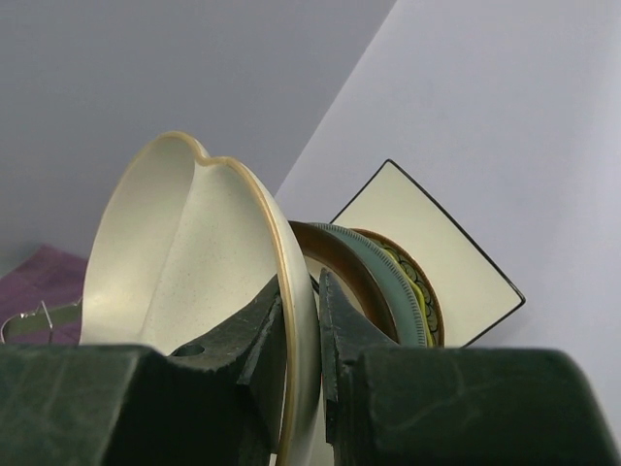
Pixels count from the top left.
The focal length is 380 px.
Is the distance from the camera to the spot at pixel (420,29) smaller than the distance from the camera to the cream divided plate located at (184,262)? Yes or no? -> No.
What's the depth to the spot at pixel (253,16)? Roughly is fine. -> The depth is 53 cm.
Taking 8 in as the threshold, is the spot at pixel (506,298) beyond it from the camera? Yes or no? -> Yes.
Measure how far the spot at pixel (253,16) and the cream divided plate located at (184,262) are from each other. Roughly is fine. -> I get 47 cm.
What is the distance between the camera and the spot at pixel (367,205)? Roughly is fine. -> Depth: 46 cm.
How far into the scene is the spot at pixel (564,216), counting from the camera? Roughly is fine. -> The spot at pixel (564,216) sits about 41 cm away.
